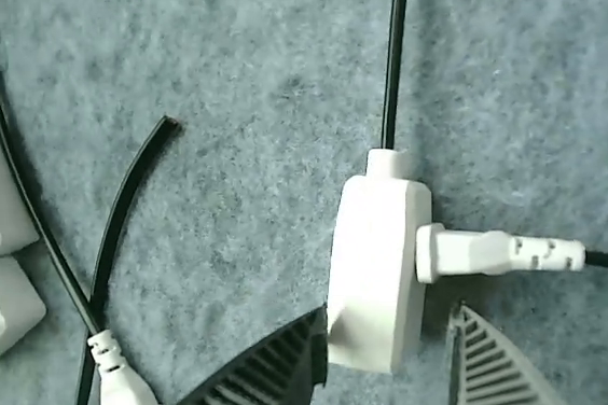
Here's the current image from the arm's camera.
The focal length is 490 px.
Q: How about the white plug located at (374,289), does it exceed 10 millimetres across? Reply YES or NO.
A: YES.
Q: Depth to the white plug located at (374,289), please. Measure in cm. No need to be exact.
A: 12 centimetres.
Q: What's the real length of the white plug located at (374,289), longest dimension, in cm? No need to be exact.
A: 6 centimetres.
